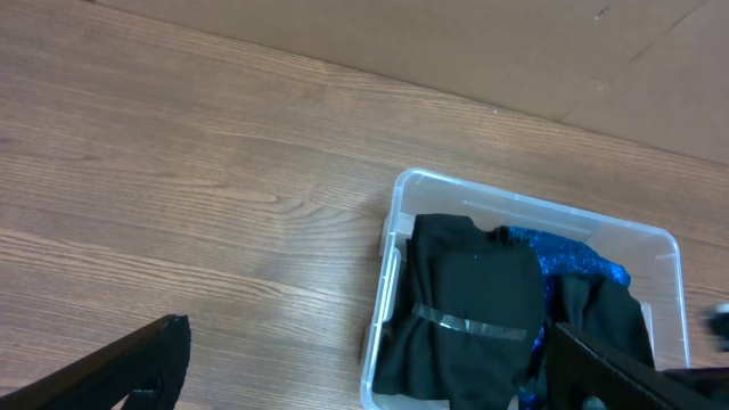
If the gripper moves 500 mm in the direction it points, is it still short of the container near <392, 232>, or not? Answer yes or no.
no

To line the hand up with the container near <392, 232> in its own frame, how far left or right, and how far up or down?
28 mm to the right / 143 mm down

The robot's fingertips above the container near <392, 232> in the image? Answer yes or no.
no

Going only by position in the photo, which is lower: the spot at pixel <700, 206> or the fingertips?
the fingertips

